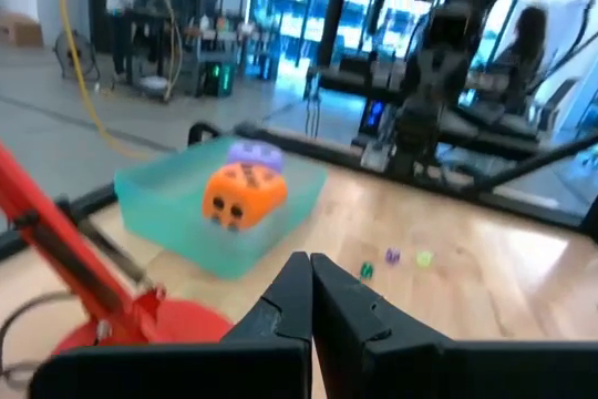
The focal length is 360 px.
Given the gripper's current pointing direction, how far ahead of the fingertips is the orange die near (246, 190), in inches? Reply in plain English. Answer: Along where the gripper points, the separation between its tips and the orange die near (246, 190) is 11.1 in.
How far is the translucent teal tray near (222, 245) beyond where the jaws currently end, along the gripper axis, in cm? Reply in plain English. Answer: The gripper's remaining advance to be level with the translucent teal tray near (222, 245) is 22.8 cm.
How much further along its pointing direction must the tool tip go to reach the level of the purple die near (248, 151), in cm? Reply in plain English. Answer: For the fingertips to be even with the purple die near (248, 151), the arm must advance 40.2 cm.
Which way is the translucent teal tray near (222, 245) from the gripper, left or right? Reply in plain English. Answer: The side of the gripper that the translucent teal tray near (222, 245) is on is the left.
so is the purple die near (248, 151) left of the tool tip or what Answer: yes
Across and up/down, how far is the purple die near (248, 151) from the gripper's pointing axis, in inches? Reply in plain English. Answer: The alignment correction needed for the purple die near (248, 151) in the tool frame is 1.9 in to the left and 1.9 in down.
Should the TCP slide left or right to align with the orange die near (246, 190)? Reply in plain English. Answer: From the hand's current position, the orange die near (246, 190) is to the left.
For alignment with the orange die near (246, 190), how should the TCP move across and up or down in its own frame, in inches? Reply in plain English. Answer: To center the orange die near (246, 190) on the tool axis, the gripper moves 1.7 in to the left and 2.6 in down.
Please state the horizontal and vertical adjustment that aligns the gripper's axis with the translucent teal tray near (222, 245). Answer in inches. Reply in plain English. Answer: The sideways and vertical offset from the gripper's axis to the translucent teal tray near (222, 245) is 2.5 in to the left and 4.2 in down.
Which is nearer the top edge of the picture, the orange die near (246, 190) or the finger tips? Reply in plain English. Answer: The orange die near (246, 190) is closer to the top edge than the finger tips.
